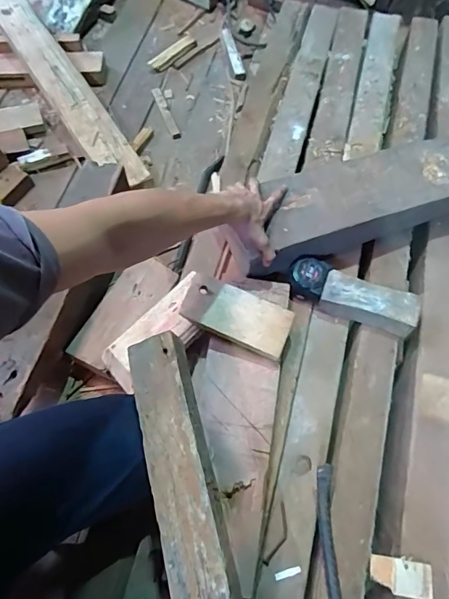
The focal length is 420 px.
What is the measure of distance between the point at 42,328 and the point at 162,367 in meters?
0.32

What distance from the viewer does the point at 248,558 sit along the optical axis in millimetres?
525

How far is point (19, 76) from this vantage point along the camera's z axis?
1.16 metres

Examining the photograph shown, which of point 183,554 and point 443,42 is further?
point 443,42

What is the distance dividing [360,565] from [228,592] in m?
0.28

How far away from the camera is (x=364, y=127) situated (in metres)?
0.98

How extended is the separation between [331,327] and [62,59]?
0.95m

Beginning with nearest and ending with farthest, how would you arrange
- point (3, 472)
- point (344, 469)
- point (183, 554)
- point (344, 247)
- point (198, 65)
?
point (183, 554)
point (3, 472)
point (344, 469)
point (344, 247)
point (198, 65)

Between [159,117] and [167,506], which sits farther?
[159,117]

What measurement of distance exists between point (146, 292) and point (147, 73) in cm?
73.1

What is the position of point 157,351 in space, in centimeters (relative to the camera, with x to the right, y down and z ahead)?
(-7.7, 6.0, 46.7)

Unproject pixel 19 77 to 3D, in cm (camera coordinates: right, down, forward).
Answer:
(-54.5, -58.3, 115.6)

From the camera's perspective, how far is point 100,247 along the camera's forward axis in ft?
1.26

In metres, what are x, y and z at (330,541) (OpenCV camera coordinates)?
(0.145, 0.333, 0.546)

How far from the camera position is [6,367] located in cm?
65.7

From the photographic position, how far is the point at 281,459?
0.61 meters

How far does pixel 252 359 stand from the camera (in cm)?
65.7

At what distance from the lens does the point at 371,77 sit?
41.57 inches

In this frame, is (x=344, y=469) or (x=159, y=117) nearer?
(x=344, y=469)

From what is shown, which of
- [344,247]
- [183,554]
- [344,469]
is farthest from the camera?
[344,247]

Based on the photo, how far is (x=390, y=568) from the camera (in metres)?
0.54

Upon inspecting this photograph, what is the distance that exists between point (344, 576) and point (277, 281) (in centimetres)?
45.6

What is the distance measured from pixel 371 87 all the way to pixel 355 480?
2.954 ft
